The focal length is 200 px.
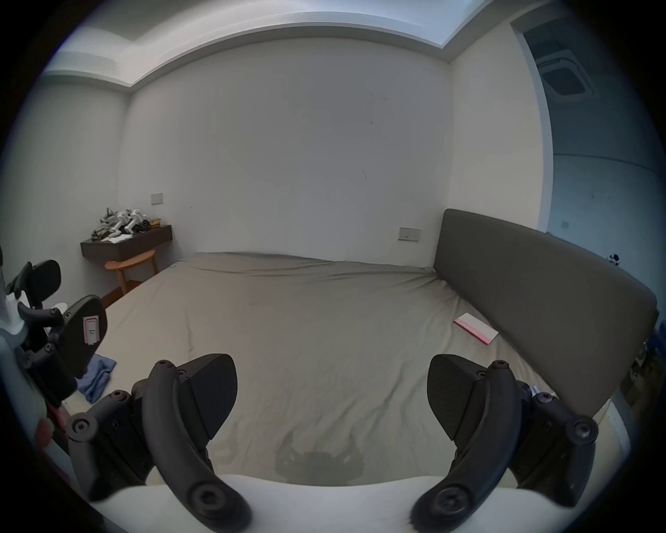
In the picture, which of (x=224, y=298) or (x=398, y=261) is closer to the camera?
(x=224, y=298)

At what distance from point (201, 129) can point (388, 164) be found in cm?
148.6

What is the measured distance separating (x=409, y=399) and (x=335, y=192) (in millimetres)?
1248

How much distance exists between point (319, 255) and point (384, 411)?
1.170 meters

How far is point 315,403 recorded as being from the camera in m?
0.432

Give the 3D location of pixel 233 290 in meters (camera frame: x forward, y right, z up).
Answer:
(0.928, -0.514, -0.121)

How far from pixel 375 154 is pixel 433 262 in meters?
0.955

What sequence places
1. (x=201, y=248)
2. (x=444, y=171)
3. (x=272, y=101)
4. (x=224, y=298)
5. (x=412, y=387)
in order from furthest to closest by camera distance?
(x=201, y=248) > (x=444, y=171) > (x=272, y=101) > (x=224, y=298) > (x=412, y=387)

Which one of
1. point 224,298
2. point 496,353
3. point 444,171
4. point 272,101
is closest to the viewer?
point 496,353

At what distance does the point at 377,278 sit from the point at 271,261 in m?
0.728

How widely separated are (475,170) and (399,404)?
4.482 feet

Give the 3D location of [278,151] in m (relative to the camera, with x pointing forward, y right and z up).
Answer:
(1.186, -0.379, 0.799)

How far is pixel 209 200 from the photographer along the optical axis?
1.287 metres

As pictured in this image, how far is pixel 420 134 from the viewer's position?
1138 mm

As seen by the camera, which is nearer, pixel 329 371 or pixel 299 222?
pixel 329 371

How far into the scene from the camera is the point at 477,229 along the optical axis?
3.088 feet

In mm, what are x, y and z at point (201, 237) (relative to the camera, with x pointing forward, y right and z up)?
(1391, -1089, 245)

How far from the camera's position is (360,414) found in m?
0.406

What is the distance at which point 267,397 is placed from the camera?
0.431m

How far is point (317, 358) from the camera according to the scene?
23.10 inches

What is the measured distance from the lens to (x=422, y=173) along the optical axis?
1.247m

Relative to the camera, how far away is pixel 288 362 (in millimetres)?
559

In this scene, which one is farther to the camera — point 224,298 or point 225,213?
point 225,213
